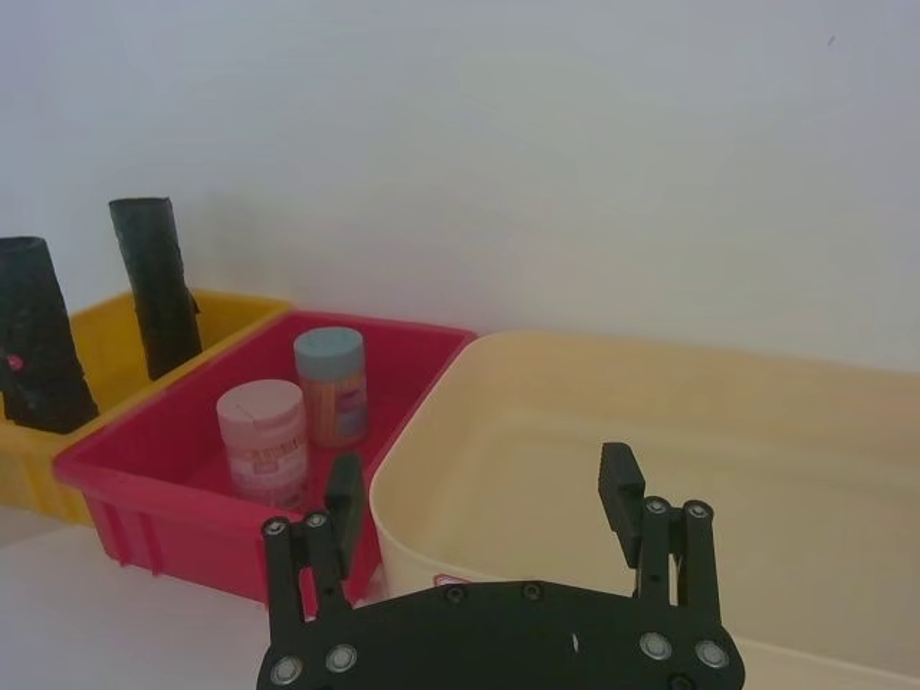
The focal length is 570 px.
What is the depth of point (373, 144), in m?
0.435
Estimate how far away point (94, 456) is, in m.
0.312
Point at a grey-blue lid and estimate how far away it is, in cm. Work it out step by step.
Position in the image: (331, 352)
Edges: (295, 353), (362, 353)
Apparent size = 362 - 295 = 67 px
Physical size: about 4.6 cm
Depth = focal length * physical size / apparent size = 570 * 4.6 / 67 = 39.1 cm
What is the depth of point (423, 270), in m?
0.462
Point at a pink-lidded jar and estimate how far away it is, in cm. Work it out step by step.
Position in the image: (260, 413)
Edges: (228, 451), (305, 440)
Apparent size = sqrt((305 - 228)^2 + (451 - 440)^2) = 78 px
Physical size: about 4.3 cm
Depth = focal length * physical size / apparent size = 570 * 4.3 / 78 = 31.4 cm
